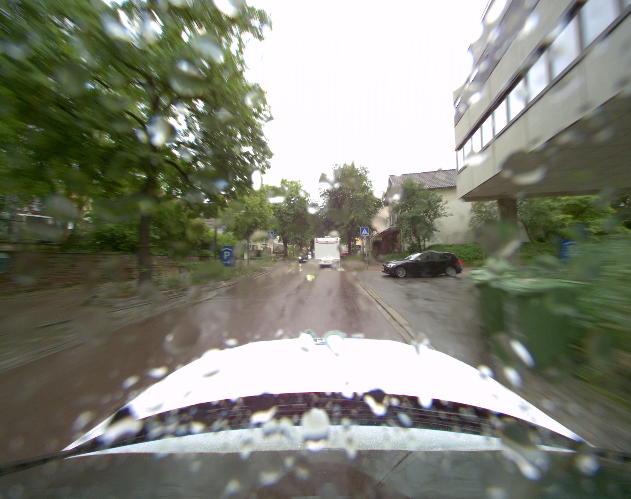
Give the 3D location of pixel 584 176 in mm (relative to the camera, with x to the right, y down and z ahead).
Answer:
(14159, -3798, 12613)

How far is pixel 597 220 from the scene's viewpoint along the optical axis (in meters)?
19.5

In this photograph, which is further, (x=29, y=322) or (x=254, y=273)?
(x=254, y=273)

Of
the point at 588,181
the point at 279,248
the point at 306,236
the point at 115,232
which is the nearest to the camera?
the point at 115,232

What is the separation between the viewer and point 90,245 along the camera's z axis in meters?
13.0

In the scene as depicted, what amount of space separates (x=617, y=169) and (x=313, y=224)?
27.3 meters

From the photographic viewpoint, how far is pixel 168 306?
6865 mm

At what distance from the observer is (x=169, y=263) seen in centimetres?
1563

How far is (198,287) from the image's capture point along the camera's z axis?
31.2 ft

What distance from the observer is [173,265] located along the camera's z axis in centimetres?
1612

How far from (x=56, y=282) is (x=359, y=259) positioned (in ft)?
63.2

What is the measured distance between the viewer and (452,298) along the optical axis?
6.97 meters

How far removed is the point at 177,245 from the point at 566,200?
33.1 metres

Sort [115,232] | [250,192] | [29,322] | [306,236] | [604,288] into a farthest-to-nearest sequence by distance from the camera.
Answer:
[306,236], [115,232], [250,192], [29,322], [604,288]

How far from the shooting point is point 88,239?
13.4 meters

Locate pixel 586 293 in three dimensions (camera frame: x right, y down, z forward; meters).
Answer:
(2.82, 0.47, 2.50)

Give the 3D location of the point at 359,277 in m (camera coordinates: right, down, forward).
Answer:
(2.14, 1.53, 12.65)

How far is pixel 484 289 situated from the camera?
3.82 m

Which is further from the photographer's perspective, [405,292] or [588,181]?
[588,181]

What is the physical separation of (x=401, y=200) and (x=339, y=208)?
7082 mm

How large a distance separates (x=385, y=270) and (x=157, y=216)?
15.8 meters

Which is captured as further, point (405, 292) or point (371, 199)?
point (371, 199)

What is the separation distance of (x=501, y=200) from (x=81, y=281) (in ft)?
77.9
